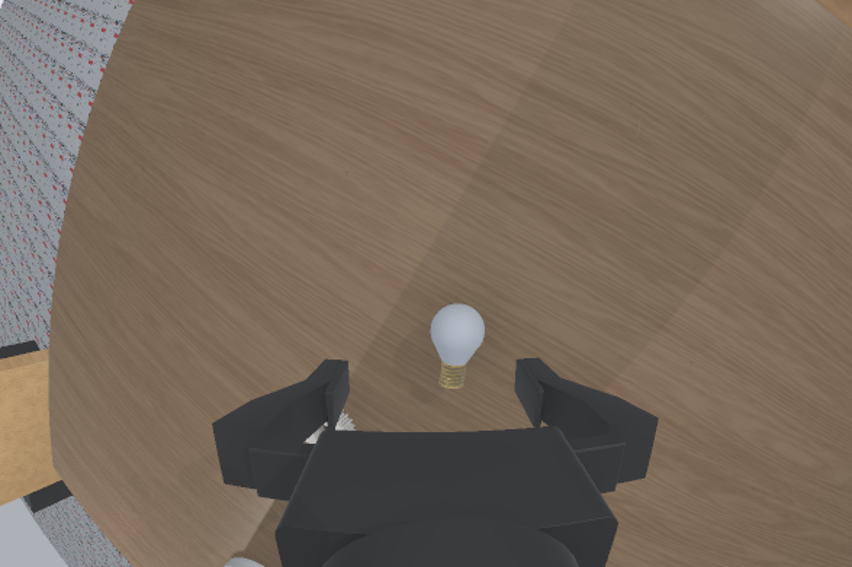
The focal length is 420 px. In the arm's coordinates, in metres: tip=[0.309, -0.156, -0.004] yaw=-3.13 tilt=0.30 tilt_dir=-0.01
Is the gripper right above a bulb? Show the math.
Bulb: at (456, 341)
Where the gripper would land: (463, 337)
Offset right in the image ≈ -0.003 m
Offset up in the image ≈ -0.002 m
Image right, in the arm's axes = (cos(yaw), sin(yaw)) = (cos(-3.13), sin(-3.13)) = (-1.000, -0.012)
Image up, in the arm's axes = (-sin(yaw), cos(yaw)) = (0.012, -1.000)
Move = offset right × image right + offset up × image up = -0.003 × (-1.000, -0.012) + (-0.002) × (0.012, -1.000) = (0.003, 0.002) m
Goal = tip + move = (0.309, -0.156) + (0.003, 0.002) = (0.312, -0.154) m
Length of the move = √(0.003² + 0.002²) = 0.004 m
Lined up (within 0.02 m)? 0.004 < 0.02, so yes
